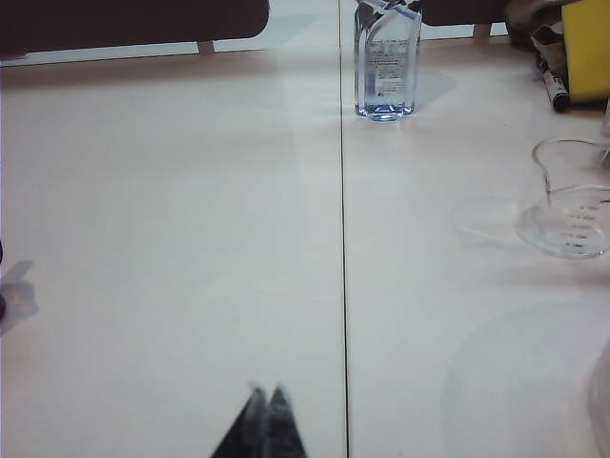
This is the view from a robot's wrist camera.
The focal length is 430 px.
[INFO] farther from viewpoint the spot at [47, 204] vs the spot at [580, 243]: The spot at [47, 204]
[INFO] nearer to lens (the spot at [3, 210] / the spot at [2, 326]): The spot at [2, 326]
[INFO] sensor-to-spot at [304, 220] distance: 32.5 cm
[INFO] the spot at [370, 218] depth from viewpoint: 32.0 cm
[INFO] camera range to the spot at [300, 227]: 31.9 cm
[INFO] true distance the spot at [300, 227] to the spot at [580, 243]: 18.6 cm
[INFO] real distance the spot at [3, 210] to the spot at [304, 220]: 25.7 cm
